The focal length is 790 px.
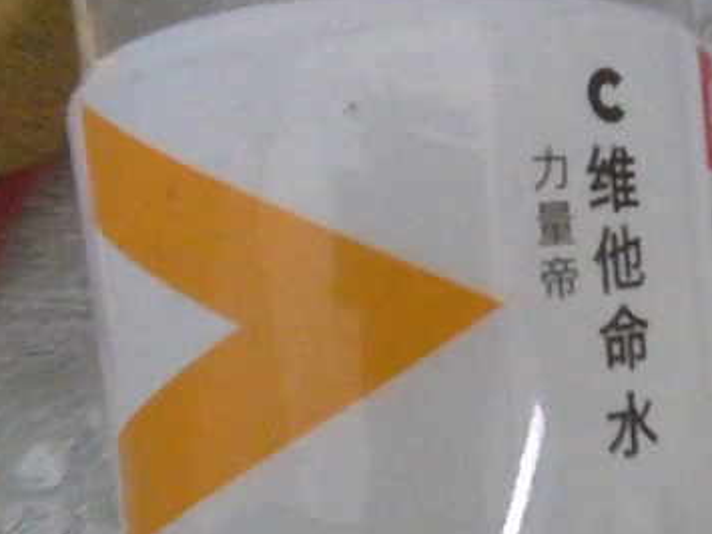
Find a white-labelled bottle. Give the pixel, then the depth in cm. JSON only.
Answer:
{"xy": [402, 330], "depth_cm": 5.4}

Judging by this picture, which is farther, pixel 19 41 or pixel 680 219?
pixel 19 41

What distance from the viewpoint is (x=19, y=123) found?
0.141 meters

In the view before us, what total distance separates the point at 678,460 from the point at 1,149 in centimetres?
12.5

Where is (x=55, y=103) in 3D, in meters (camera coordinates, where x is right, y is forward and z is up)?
(-0.052, 0.146, 0.028)

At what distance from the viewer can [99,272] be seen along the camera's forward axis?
0.218 feet

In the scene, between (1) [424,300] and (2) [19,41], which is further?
(2) [19,41]

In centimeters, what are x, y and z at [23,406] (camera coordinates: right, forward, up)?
(-7.3, 18.1, -3.1)

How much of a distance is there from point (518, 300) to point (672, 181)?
1.7 centimetres

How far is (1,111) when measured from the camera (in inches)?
5.42

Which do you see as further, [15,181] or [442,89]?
[15,181]

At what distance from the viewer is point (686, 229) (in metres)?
0.060

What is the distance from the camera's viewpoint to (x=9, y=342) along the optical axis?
0.600 ft

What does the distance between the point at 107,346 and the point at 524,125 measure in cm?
3.8

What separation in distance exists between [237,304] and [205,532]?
0.057ft

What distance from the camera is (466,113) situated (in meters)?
0.055

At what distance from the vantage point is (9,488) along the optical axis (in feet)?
0.590

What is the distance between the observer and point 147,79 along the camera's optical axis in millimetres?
61
